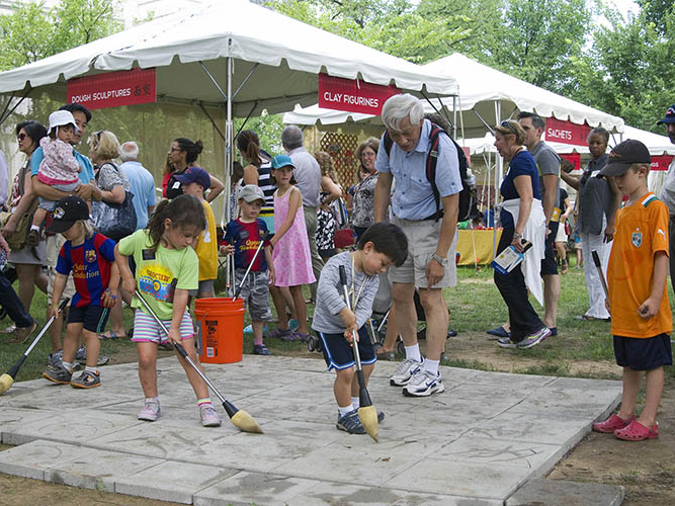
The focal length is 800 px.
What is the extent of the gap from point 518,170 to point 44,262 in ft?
14.7

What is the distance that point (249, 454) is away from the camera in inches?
150

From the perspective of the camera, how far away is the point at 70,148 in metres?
6.50

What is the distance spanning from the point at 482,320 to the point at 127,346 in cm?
392

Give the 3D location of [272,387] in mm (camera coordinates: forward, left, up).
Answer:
(5386, 439, -908)

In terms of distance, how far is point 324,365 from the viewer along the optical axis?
6.12 metres

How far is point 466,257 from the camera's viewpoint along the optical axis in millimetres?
15736

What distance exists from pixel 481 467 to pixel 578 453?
0.69 meters

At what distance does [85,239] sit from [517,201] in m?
3.57

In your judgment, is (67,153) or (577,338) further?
(577,338)

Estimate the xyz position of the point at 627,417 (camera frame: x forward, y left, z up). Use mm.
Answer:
(4333, -1582, -896)

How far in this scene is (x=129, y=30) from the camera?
10412 mm

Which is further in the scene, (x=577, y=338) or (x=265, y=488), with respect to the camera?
(x=577, y=338)

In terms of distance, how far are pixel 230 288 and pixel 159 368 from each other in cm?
140

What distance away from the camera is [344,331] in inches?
165

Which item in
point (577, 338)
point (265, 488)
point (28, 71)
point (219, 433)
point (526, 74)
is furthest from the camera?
point (526, 74)

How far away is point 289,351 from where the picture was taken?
7019mm

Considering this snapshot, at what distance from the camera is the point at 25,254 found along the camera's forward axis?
756 centimetres

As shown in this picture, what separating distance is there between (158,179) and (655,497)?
10835mm

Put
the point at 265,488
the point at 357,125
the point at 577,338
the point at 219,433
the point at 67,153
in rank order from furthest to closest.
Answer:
the point at 357,125 → the point at 577,338 → the point at 67,153 → the point at 219,433 → the point at 265,488

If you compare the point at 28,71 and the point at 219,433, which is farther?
the point at 28,71

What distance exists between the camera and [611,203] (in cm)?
837

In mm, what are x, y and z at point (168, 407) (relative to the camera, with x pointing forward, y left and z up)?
(4820, 1024, -935)
